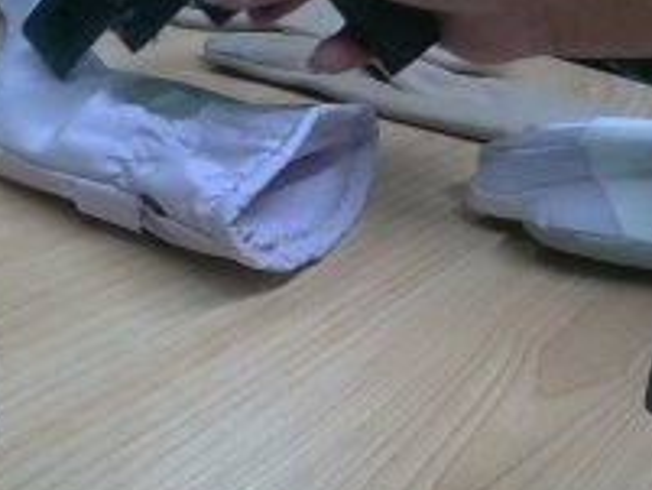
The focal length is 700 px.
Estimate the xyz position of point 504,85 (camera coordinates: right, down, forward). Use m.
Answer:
(0.104, -0.094, 0.431)

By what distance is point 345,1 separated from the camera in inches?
10.05

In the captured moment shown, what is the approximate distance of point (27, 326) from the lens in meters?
0.20

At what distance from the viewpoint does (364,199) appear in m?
0.29

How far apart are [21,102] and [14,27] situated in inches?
1.40

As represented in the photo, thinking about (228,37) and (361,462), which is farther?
(228,37)

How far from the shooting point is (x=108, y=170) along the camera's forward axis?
0.23 meters

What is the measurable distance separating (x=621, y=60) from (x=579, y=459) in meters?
0.14

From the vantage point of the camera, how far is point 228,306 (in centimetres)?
21.9

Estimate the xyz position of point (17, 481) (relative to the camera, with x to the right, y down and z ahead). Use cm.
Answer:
(-6.9, 5.3, 14.9)

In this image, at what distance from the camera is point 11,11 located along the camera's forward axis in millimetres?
268

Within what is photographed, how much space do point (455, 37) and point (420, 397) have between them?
0.430ft

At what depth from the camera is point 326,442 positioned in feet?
0.58

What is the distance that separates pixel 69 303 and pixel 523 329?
14.4cm

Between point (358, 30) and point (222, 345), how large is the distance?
0.13 metres

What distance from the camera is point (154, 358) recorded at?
19.2 centimetres

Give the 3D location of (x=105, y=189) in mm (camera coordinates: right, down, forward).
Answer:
(-76, -19, 234)

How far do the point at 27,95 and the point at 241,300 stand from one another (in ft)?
0.39

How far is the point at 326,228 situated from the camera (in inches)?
10.17

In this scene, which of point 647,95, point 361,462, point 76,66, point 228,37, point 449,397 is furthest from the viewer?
point 647,95

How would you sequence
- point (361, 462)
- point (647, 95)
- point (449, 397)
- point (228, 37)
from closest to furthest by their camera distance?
point (361, 462), point (449, 397), point (228, 37), point (647, 95)

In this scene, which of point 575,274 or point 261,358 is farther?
point 575,274

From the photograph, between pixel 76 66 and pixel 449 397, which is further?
pixel 76 66
